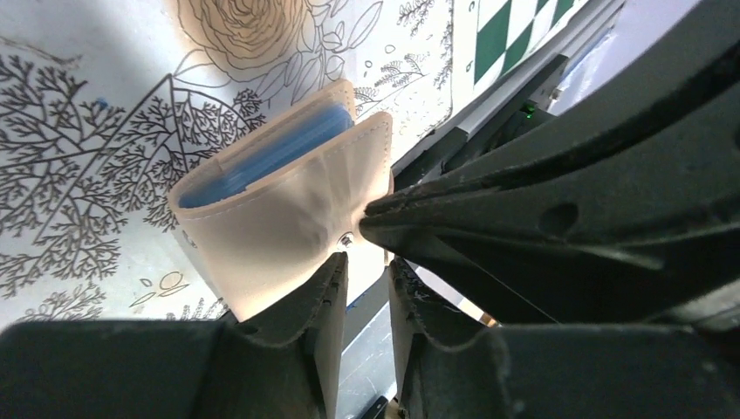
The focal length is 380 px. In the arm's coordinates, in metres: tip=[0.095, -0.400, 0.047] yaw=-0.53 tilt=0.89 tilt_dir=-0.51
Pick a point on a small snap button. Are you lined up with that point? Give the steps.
Small snap button: at (346, 238)
Spot straight below the gripper: (345, 246)
Gap right in the image ~ 0.002 m
Gap up in the image ~ 0.002 m
Image right, in the arm's axes = (cos(yaw), sin(yaw)) = (cos(-0.53), sin(-0.53)) = (0.863, -0.506)
Image up, in the arm's axes = (-sin(yaw), cos(yaw)) = (0.506, 0.863)
Move = gap right * image right + gap up * image up = 0.002 * (0.863, -0.506) + 0.002 * (0.506, 0.863) = (0.003, 0.001) m
Goal = tip + move = (0.095, -0.400) + (0.003, 0.001) = (0.098, -0.399) m
Length of the move = sqrt(0.003**2 + 0.001**2) = 0.003 m
Lined up (within 0.02 m)? 0.003 < 0.02, so yes
